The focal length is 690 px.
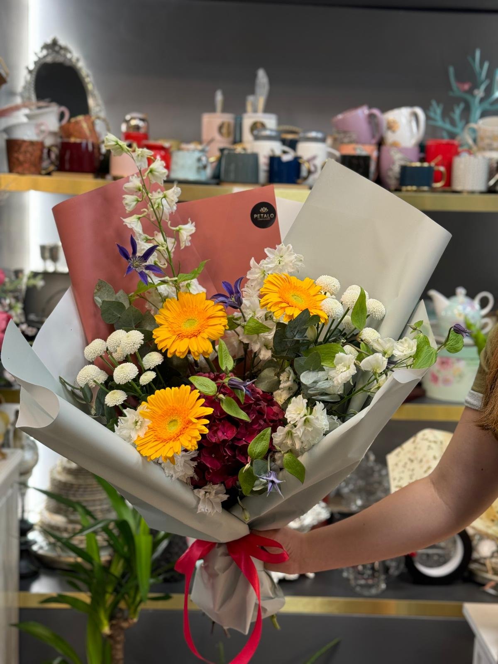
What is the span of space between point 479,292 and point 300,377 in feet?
4.95

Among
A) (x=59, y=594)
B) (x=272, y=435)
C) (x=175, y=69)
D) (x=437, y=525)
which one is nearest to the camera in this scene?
(x=272, y=435)

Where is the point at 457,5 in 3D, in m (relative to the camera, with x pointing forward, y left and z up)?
(1.79, -0.54, 0.85)

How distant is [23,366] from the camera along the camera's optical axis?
611 millimetres

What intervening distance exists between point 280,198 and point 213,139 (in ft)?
3.13

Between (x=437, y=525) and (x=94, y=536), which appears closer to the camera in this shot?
(x=437, y=525)

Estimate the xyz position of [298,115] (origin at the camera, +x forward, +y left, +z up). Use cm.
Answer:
(192, -14, 60)

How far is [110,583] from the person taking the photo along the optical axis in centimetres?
147

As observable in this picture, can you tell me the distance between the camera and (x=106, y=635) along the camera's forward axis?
1.48m

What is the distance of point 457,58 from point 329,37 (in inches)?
14.1

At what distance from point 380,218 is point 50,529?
1330 mm

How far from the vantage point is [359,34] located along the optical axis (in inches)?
73.9

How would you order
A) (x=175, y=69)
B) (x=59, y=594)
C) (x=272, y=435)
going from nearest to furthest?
1. (x=272, y=435)
2. (x=59, y=594)
3. (x=175, y=69)

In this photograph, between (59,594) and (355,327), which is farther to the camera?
(59,594)

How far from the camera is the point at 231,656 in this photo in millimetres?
1678

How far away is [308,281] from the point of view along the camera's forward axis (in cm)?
68

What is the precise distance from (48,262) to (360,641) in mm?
1286

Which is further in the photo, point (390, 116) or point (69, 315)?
point (390, 116)

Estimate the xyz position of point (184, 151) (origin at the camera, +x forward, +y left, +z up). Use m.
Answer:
(1.60, 0.15, 0.42)

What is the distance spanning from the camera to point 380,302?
0.74 meters

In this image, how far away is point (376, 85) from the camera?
1.91 meters

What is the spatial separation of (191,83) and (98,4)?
12.5 inches

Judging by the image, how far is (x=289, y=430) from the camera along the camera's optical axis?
25.5 inches
